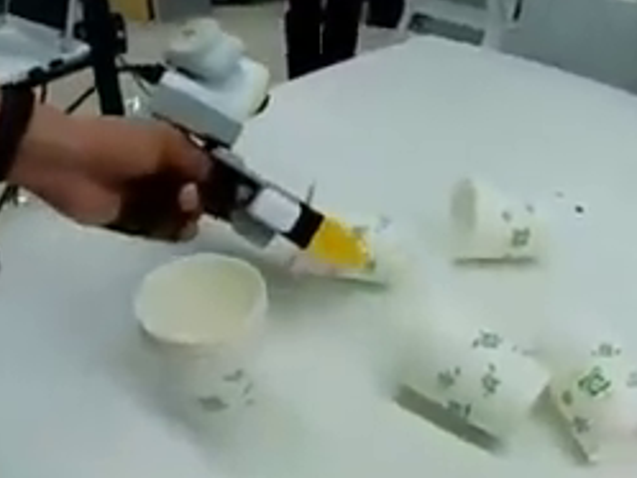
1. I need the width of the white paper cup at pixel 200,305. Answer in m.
0.058 metres.
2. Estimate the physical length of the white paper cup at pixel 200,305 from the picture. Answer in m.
0.099 metres.
